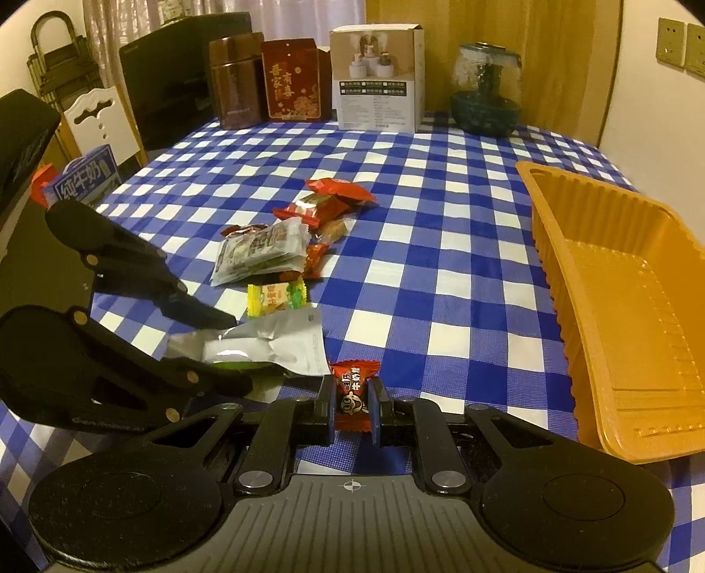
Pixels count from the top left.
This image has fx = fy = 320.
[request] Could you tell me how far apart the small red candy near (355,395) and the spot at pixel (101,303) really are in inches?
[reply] 11 inches
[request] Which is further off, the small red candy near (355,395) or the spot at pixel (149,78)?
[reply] the spot at pixel (149,78)
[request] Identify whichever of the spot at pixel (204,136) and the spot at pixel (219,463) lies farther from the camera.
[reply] the spot at pixel (204,136)
